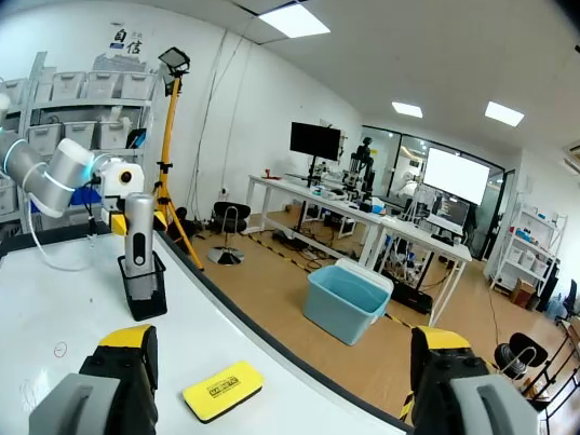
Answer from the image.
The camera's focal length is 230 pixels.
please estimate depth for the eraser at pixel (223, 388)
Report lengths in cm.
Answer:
22.1 cm, roughly.
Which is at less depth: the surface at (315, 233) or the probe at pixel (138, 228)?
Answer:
The nearer one is the probe at pixel (138, 228).
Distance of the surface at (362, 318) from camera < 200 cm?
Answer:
yes
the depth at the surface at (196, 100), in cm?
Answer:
It's roughly 223.5 cm from the lens.
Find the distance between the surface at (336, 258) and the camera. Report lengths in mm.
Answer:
2659 mm, roughly.
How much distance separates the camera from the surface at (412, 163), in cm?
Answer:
Around 502.9 cm.
